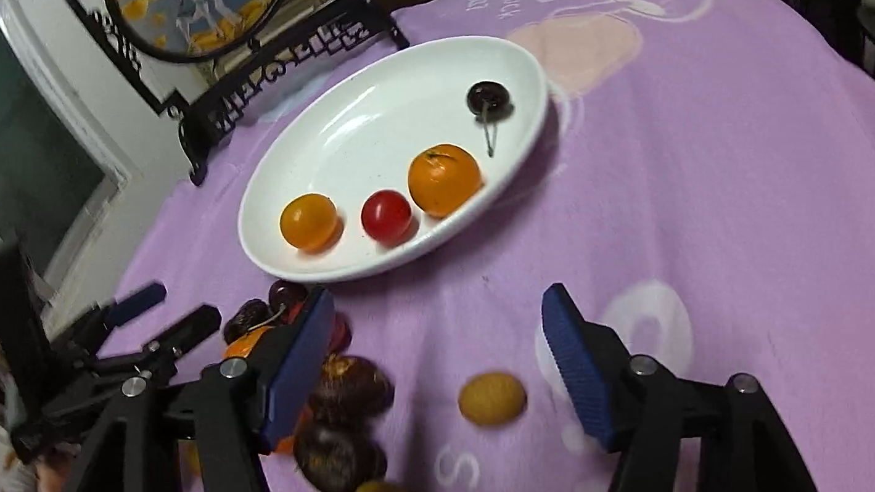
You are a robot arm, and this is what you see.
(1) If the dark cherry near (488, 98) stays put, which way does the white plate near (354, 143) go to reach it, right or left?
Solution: Right.
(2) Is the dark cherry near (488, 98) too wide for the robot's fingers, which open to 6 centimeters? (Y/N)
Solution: N.
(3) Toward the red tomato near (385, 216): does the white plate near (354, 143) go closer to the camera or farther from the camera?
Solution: Closer.
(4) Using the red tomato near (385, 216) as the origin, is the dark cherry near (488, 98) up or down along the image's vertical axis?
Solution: Up.
